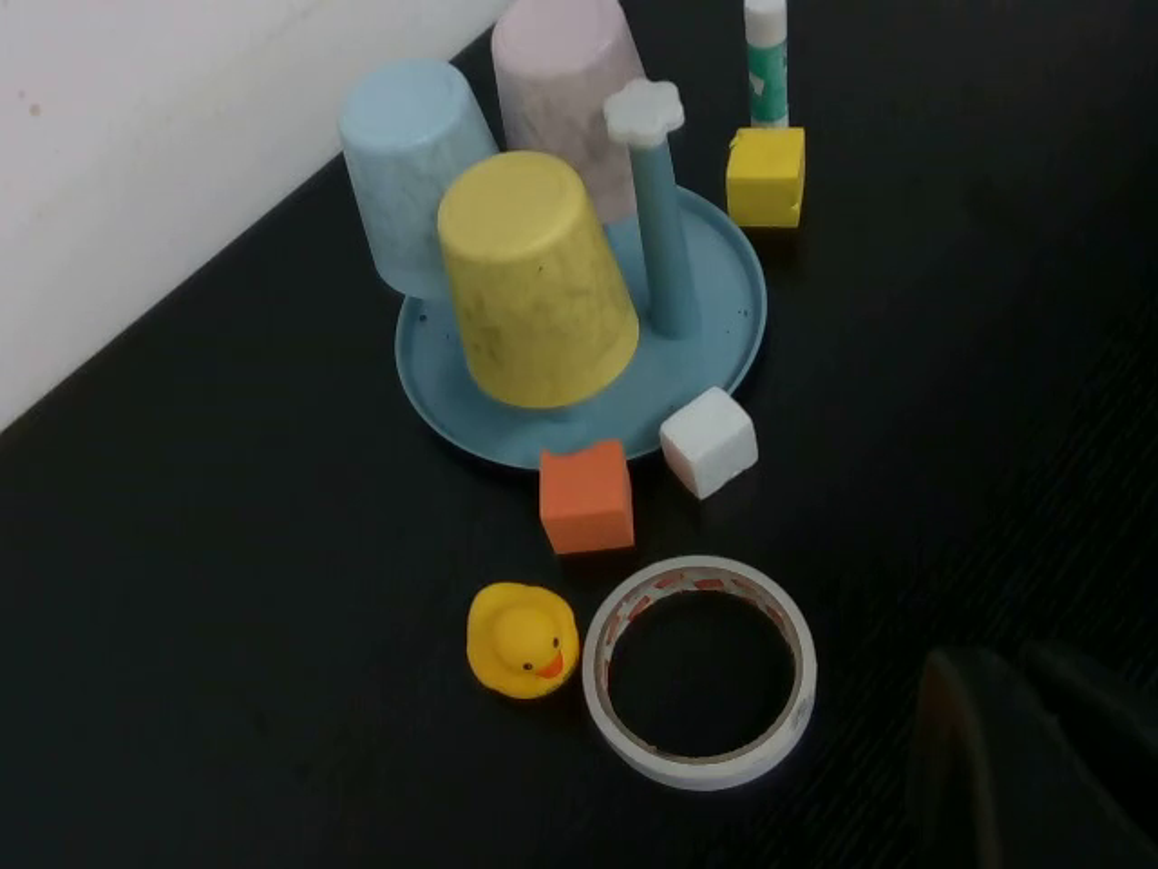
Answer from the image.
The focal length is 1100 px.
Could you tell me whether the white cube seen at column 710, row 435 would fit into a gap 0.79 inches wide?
No

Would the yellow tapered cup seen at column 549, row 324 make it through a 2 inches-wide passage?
No

